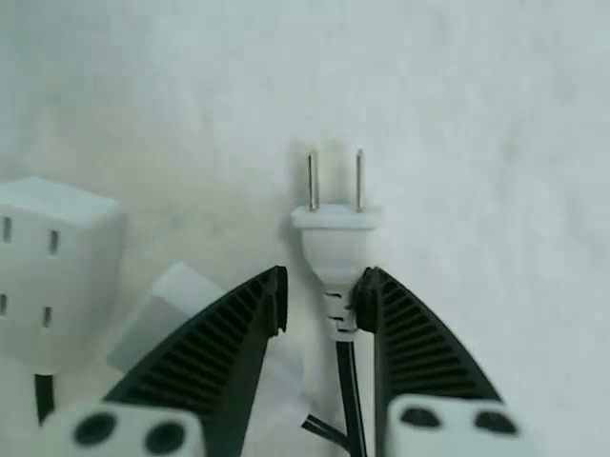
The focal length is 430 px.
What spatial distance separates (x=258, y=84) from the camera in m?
0.119

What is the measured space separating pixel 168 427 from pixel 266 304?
0.155ft

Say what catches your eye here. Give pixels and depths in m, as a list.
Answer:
- small white block (157, 309): 0.132 m
- white outlet socket (47, 261): 0.125 m

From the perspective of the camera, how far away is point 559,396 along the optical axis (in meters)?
0.135

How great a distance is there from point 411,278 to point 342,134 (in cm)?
4.7

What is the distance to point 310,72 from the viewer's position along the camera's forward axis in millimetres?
117

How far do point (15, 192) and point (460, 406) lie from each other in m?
0.128

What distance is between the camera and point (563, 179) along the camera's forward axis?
0.390 feet

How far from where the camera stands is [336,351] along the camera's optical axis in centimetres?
13.3

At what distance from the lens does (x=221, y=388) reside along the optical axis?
85 millimetres

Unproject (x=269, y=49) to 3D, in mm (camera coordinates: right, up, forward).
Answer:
(-8, 47, 117)

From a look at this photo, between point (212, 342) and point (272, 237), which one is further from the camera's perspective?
point (272, 237)

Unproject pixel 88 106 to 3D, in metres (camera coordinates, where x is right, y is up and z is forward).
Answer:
(-0.061, 0.034, 0.125)

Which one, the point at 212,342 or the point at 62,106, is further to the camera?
the point at 62,106

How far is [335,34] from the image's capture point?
115 mm

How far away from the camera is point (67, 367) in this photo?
142 mm

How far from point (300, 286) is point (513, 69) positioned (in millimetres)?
84
